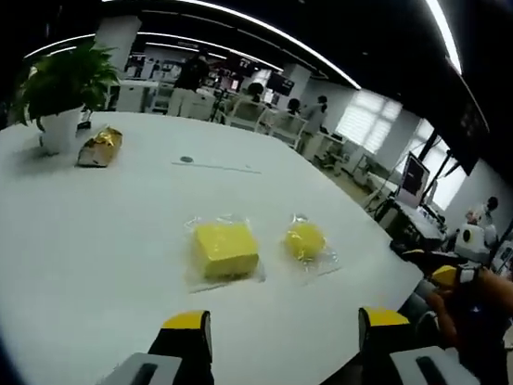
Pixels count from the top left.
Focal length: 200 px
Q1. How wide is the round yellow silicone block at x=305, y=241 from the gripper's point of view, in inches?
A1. About 3.0 in.

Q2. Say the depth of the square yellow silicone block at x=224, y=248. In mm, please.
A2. About 268 mm.

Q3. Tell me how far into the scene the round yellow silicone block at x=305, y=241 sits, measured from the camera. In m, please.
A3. About 0.378 m.

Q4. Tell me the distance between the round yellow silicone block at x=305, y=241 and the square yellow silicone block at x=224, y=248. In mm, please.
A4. About 166 mm.

